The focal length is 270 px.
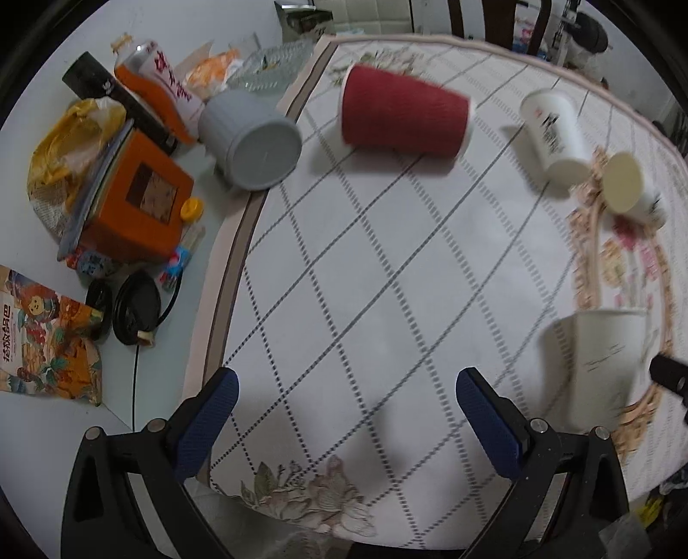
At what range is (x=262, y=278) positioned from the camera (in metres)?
0.226

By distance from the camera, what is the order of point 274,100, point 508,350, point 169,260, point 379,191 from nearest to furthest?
point 508,350 < point 379,191 < point 169,260 < point 274,100

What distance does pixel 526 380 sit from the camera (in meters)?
0.163

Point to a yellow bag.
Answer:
[69,142]

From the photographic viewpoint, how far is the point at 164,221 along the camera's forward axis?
0.237 meters

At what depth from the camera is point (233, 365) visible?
0.212m

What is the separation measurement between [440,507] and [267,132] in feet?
1.135

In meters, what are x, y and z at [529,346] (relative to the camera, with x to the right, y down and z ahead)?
(0.147, 0.045, 0.169)

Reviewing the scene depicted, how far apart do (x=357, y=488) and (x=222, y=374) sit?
0.155 meters

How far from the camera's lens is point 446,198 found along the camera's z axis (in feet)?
0.694

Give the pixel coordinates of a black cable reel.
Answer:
(136, 308)

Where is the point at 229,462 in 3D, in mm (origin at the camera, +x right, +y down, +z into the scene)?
(-109, 161, 190)

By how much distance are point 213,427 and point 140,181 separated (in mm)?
260

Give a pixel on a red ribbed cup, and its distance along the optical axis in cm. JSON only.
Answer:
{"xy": [402, 114], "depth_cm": 17.3}

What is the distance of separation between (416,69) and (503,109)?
0.136 metres

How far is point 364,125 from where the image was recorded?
18.6 cm

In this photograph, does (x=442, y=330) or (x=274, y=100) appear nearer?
(x=442, y=330)

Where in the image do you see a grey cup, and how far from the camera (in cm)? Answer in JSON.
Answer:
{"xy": [254, 138], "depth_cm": 18.6}

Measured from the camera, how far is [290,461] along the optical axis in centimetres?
18.3

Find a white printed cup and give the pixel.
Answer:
(557,133)

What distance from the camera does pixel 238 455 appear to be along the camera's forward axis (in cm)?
19.0

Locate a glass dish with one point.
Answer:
[271, 67]

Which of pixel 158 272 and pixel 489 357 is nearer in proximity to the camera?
pixel 489 357
